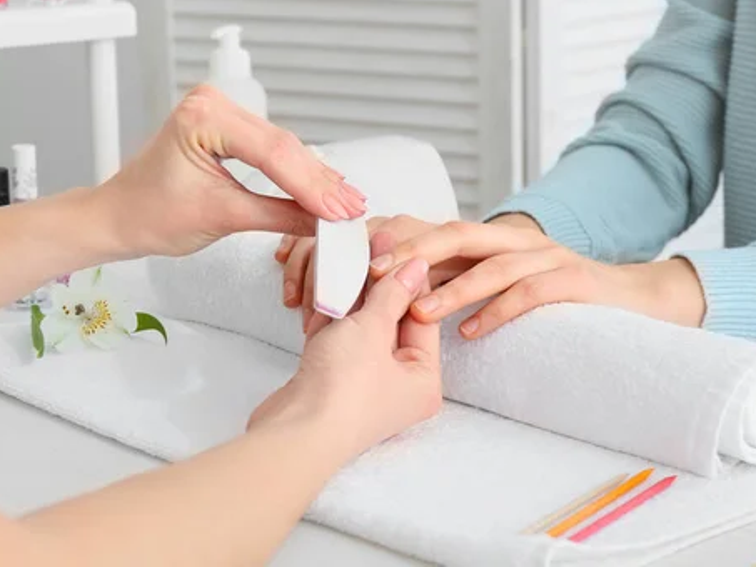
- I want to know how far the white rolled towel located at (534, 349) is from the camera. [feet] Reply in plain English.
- It's about 4.2 ft away.
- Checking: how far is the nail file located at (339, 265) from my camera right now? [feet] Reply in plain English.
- The depth is 4.2 ft.
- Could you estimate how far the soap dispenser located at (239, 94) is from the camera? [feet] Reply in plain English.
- Around 5.6 ft.
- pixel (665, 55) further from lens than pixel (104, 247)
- Yes.
